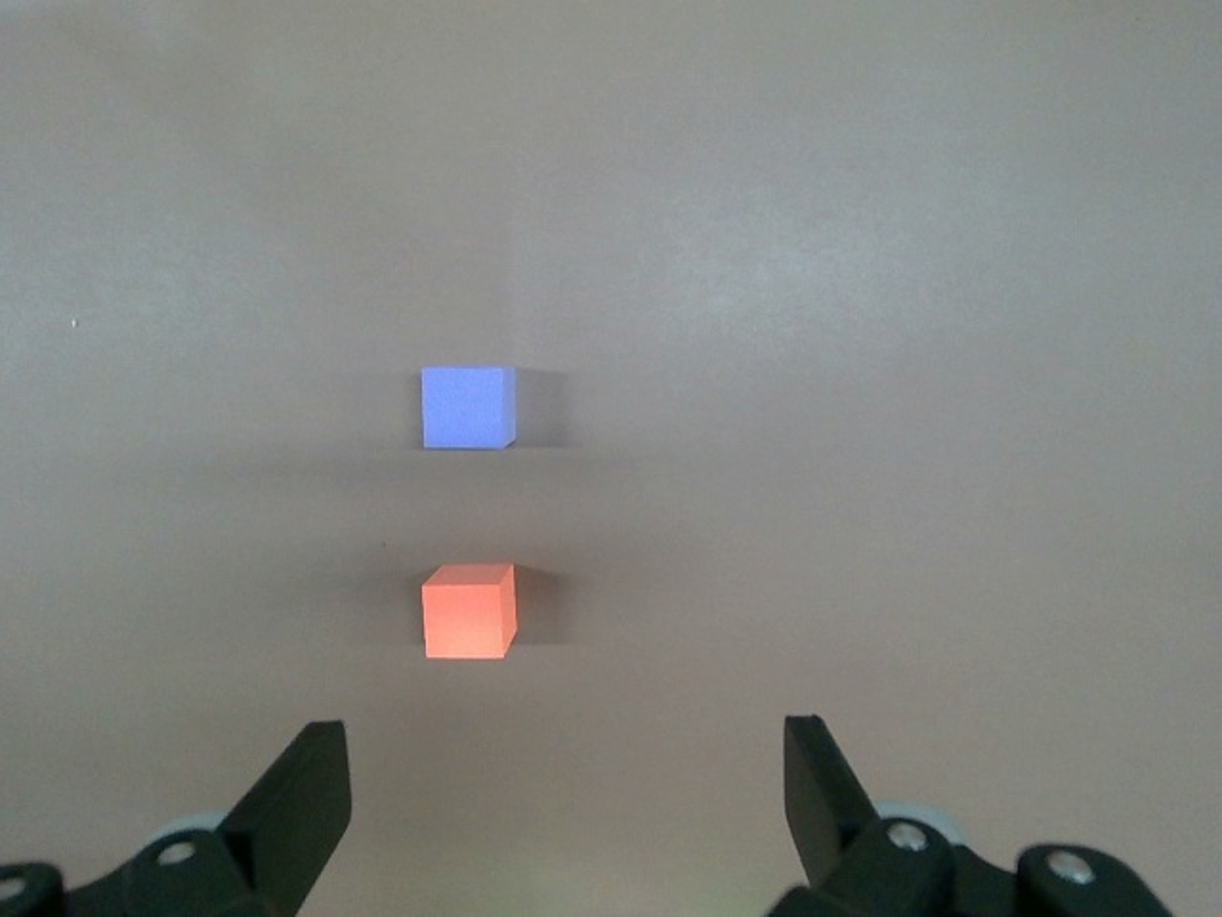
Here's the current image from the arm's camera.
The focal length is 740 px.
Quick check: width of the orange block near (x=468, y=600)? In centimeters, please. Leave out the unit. 7.0
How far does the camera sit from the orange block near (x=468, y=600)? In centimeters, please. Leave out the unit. 57.4
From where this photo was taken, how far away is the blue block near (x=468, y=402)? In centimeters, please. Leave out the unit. 54.7
